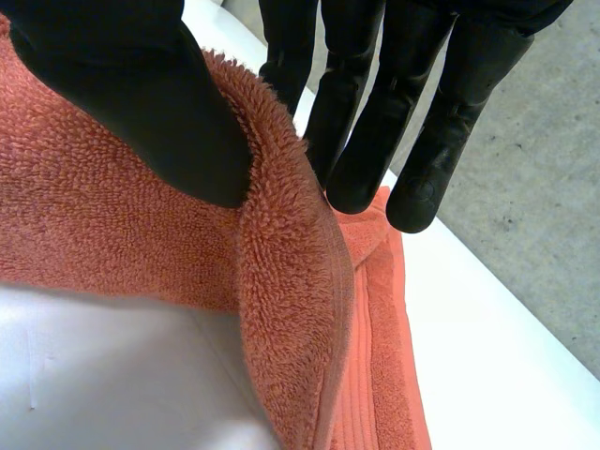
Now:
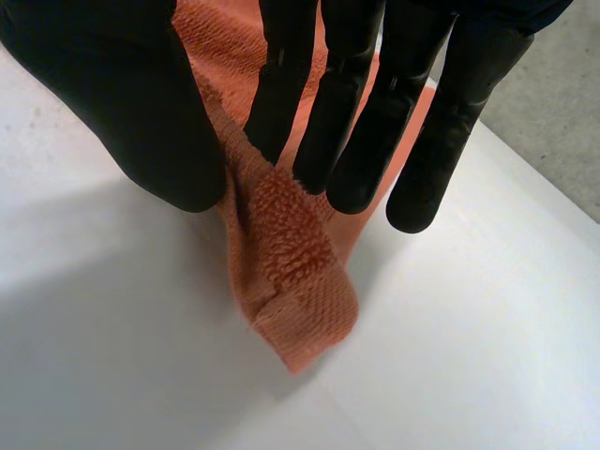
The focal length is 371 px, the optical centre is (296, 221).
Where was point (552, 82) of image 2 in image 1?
[582, 274]
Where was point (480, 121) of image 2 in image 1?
[513, 294]
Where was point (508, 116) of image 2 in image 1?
[540, 295]
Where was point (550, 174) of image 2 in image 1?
[581, 356]
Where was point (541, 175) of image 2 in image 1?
[573, 357]
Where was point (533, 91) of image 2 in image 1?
[564, 278]
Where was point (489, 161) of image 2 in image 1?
[531, 351]
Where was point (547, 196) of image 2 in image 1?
[583, 385]
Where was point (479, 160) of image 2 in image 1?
[523, 354]
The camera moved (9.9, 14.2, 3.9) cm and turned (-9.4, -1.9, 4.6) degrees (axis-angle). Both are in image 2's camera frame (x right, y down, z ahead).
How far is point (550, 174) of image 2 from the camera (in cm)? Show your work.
Same point in image 1: (581, 356)
Lens distortion: small
Without the rotation = (581, 356) rotated by (9.4, 1.9, -4.6) degrees = (596, 270)
Shift in y = 270 - 174 = 96 px
Pixels from centre = 270 - 221 = 49 px
Depth = (focal length · move down - pixels from centre · move ahead) / shift = (371 · 14.2 - 49 · 3.9) / 96 = (5268.2 - 191.1) / 96 = 5077.1 / 96 = 52.9 cm
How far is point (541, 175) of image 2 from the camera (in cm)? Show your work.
Same point in image 1: (573, 357)
Lens distortion: small
Without the rotation = (573, 357) rotated by (9.4, 1.9, -4.6) degrees = (588, 272)
Shift in y = 272 - 175 = 97 px
Pixels from centre = 272 - 221 = 51 px
Depth = (focal length · move down - pixels from centre · move ahead) / shift = (371 · 14.2 - 51 · 3.9) / 97 = (5268.2 - 198.9) / 97 = 5069.3 / 97 = 52.3 cm
